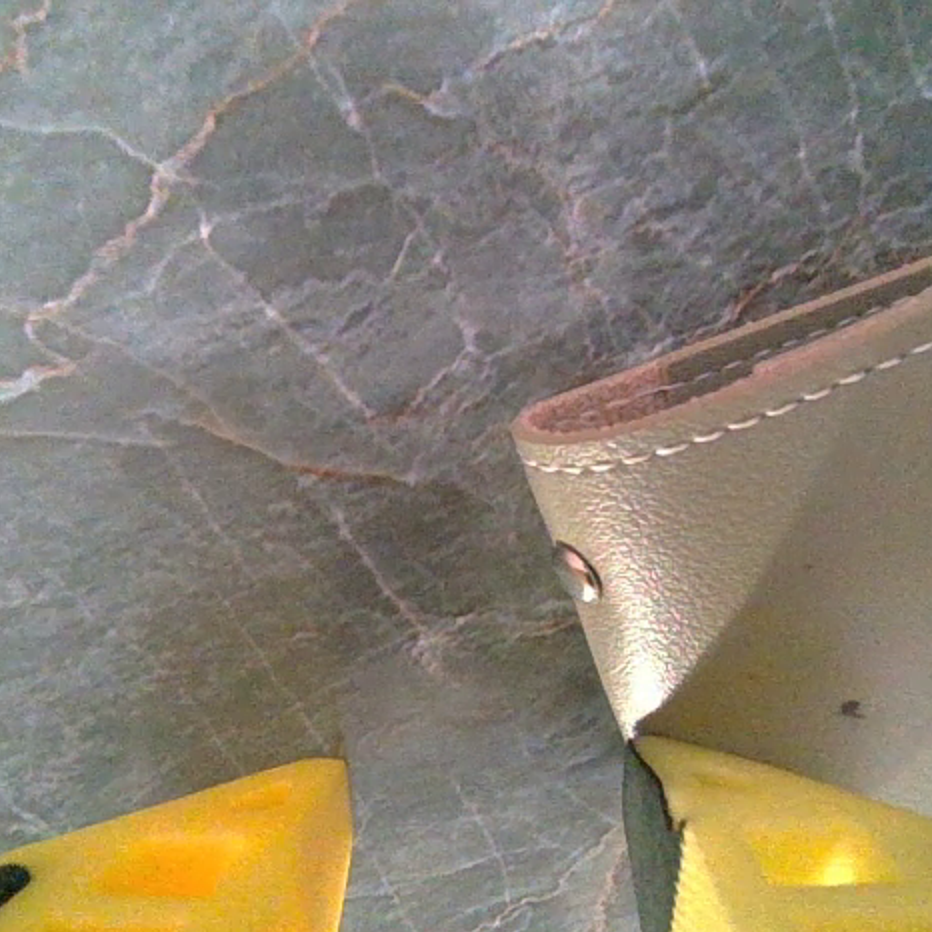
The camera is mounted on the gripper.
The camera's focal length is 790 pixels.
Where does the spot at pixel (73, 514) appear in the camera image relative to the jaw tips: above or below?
Above.
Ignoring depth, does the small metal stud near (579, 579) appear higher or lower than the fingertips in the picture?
Higher.
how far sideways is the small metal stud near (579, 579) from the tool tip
Right 0.9 centimetres.
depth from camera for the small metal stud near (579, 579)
About 7.8 centimetres.
